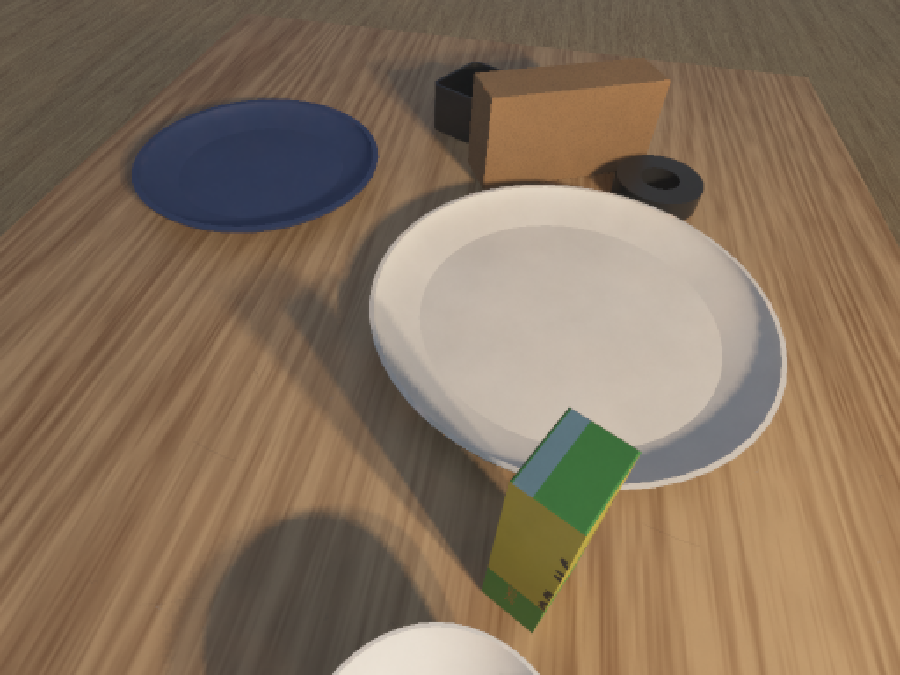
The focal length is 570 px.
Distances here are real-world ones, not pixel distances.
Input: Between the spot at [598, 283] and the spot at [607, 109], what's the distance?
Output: Approximately 15.3 cm
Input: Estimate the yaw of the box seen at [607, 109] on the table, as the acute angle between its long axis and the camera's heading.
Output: Approximately 71 degrees
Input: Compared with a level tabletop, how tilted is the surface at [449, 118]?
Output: Approximately 90 degrees
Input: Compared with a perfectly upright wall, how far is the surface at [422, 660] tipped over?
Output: Approximately 27 degrees
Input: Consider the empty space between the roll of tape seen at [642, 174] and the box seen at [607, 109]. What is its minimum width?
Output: Approximately 0.7 cm
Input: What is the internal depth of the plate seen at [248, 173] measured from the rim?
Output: Approximately 1.3 cm
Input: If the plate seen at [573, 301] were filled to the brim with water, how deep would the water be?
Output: Approximately 1.6 cm
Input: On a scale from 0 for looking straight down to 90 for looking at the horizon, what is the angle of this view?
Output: Approximately 41 degrees
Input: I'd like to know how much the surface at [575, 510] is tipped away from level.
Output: Approximately 1 degree
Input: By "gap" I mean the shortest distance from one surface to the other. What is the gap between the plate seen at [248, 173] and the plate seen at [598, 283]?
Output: Approximately 6.0 cm
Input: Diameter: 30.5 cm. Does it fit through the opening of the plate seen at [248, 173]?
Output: No
